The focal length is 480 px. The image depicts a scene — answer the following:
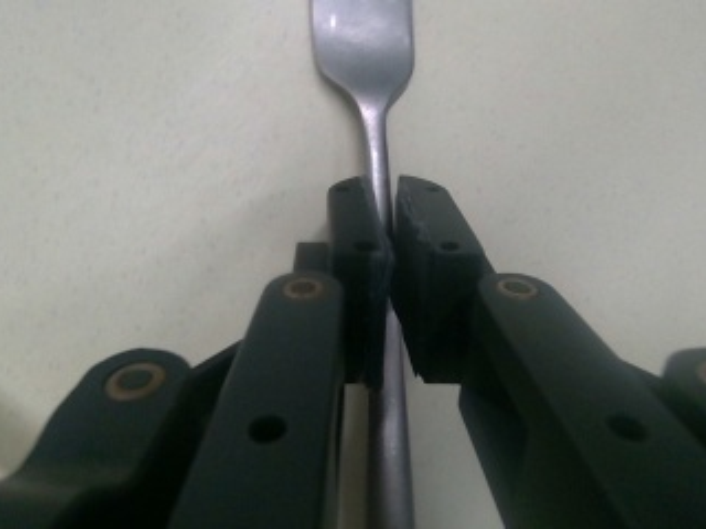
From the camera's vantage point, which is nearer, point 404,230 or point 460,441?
point 404,230

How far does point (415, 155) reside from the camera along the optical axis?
0.366ft

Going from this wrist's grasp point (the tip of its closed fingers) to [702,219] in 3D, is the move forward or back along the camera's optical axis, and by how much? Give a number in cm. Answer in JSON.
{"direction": "forward", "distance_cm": 1.9}

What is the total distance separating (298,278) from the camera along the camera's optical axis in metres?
0.080

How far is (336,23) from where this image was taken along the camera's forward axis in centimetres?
10.7

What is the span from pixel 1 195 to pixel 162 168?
32 mm

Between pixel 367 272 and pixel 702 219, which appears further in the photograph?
pixel 702 219

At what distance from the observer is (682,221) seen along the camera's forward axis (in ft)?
0.411

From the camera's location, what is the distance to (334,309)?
0.239 ft

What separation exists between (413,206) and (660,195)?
7.5 centimetres

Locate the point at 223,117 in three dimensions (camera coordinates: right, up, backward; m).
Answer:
(-0.028, 0.032, -0.104)

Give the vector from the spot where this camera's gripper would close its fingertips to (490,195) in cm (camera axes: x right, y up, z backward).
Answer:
(2.9, 1.2, -0.7)

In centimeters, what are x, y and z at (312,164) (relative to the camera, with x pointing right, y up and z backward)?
(-0.9, 2.3, -10.8)

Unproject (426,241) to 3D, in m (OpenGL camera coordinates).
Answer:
(0.013, 0.004, -0.082)

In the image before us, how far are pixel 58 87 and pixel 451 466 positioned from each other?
4.78 inches

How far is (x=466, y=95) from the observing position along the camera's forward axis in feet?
0.372

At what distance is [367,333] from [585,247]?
0.067 metres

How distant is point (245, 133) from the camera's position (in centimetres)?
10.5

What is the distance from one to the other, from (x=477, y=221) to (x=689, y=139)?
0.065m

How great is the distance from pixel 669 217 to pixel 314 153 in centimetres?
9.4

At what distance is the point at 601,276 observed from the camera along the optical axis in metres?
0.121

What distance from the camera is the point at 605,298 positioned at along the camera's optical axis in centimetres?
12.1

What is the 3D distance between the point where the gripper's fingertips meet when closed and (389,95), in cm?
3.4

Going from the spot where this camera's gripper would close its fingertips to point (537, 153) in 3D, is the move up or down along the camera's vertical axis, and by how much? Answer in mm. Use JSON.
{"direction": "up", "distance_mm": 23}
